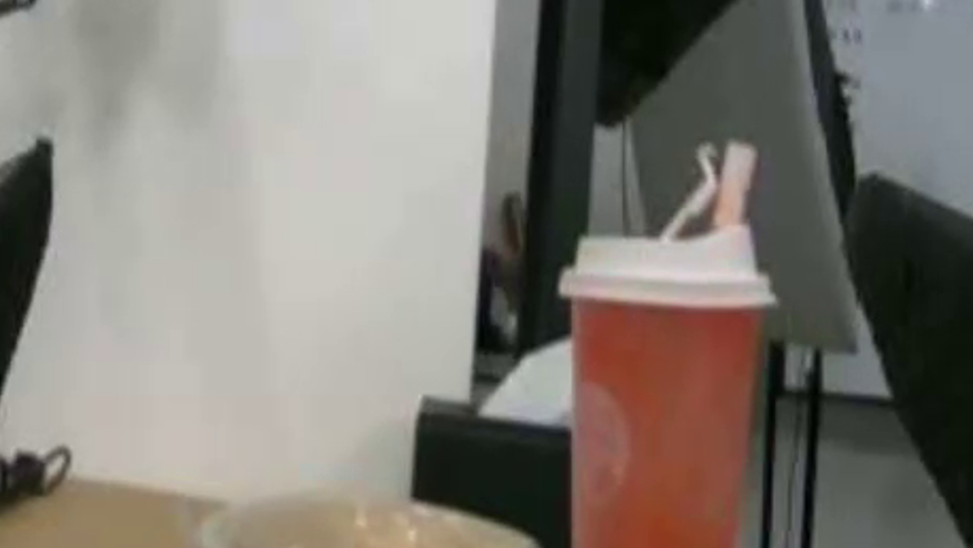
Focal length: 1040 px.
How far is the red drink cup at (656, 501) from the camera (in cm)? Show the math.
Real size: about 7.0 cm
Endpoints: (572, 504), (742, 499)
Size in the image = sqrt((742 - 572)^2 + (504 - 499)^2) = 170 px
Depth = focal length * real size / size in the image = 1040 * 7.0 / 170 = 42.8 cm
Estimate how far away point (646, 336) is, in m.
0.424
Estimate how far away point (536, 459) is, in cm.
77.6
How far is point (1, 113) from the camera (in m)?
1.009
